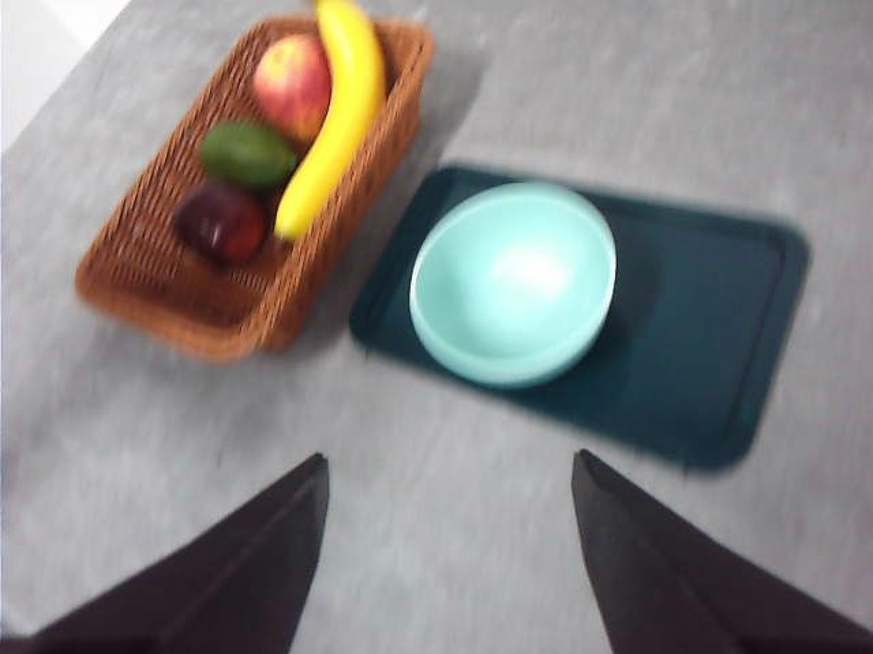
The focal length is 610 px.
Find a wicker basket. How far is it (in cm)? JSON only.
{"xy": [143, 279], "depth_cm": 49.7}
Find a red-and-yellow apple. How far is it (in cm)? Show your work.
Pixel: (293, 85)
Opposite edges: (257, 100), (330, 79)
Size in pixels = √((330 − 257)² + (100 − 79)²) = 76 px
Real size ≈ 6.3 cm
Depth = focal length × real size ÷ size in pixels = 610 × 6.3 ÷ 76 = 50.6 cm
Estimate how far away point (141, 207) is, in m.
0.492
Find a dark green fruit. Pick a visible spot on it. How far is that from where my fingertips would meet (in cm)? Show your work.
Where the fingertips would meet: at (452, 472), depth ≈ 12.3 cm
Dark green fruit: at (248, 153), depth ≈ 47.5 cm
Ahead = object depth − fingertip depth = 47.5 − 12.3 = 35.2 cm
Right of the fingertips ≈ -15.4 cm
Down from the fingertips ≈ -16.2 cm
Straight-line distance = √(ahead² + right² + down²) = √(35.2² + (-15.4)² + (-16.2)²) = 41.7 cm
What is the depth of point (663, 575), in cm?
8.1
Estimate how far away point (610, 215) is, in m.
0.419
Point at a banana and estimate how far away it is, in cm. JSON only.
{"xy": [334, 115], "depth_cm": 47.1}
